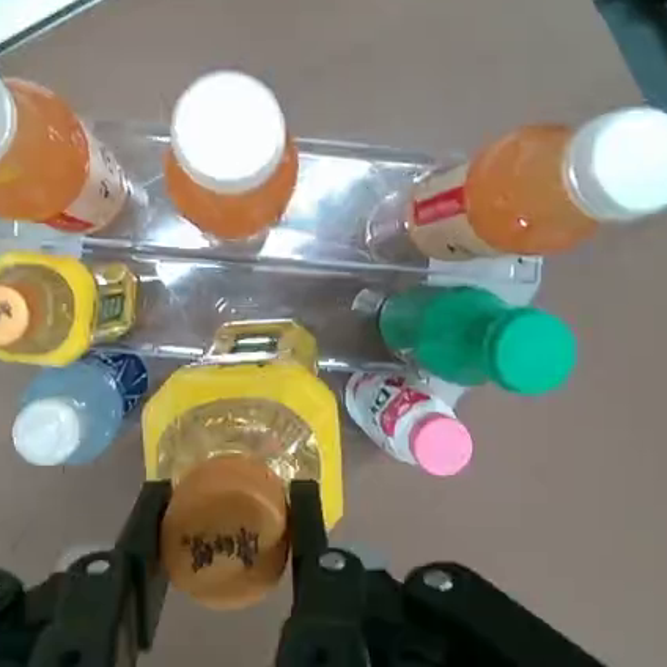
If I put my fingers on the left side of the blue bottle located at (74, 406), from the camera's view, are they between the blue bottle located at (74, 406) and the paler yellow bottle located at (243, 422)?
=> no
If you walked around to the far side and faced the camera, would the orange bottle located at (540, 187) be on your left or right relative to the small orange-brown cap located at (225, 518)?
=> left
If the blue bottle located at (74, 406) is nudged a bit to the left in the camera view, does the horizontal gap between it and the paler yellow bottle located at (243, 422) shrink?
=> no
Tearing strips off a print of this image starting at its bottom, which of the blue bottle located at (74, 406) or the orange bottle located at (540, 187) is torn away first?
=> the blue bottle
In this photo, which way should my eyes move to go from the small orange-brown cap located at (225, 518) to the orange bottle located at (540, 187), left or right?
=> right
